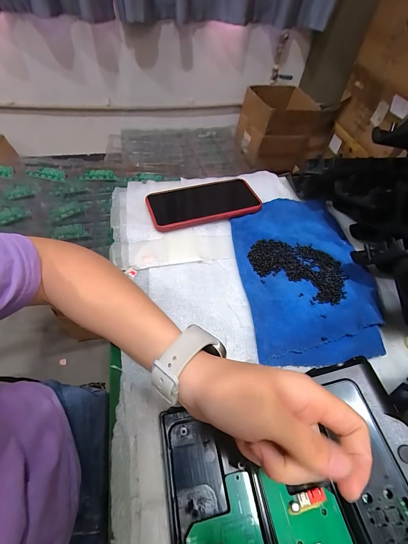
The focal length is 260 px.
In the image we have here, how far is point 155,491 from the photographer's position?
0.676ft

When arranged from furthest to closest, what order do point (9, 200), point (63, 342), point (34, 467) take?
point (63, 342), point (9, 200), point (34, 467)

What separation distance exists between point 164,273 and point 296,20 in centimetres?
146.4

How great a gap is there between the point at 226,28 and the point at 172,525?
4.656 ft

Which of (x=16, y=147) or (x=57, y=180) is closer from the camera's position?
(x=57, y=180)

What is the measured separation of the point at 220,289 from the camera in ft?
1.046

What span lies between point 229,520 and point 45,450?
232 mm

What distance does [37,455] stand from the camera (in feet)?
0.957

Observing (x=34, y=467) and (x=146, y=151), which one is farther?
(x=146, y=151)

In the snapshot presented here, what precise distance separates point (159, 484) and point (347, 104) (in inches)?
68.54

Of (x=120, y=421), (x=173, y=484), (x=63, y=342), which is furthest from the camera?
(x=63, y=342)

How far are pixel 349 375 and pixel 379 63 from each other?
4.709 feet

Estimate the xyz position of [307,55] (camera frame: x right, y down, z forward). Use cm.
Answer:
(53.0, -111.6, 134.1)

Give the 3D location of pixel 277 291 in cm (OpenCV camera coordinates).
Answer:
(8.9, 2.3, 31.5)

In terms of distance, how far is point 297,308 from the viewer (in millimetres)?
302

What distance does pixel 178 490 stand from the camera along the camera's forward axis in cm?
20.4

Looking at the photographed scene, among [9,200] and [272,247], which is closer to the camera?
[272,247]

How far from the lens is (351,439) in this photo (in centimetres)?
16.0

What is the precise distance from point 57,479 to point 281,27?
161.5cm

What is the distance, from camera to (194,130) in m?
1.485

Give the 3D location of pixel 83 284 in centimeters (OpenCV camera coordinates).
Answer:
(-11.4, 1.2, 24.8)

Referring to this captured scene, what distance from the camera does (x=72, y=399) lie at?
0.387 m

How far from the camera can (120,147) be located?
1402 millimetres
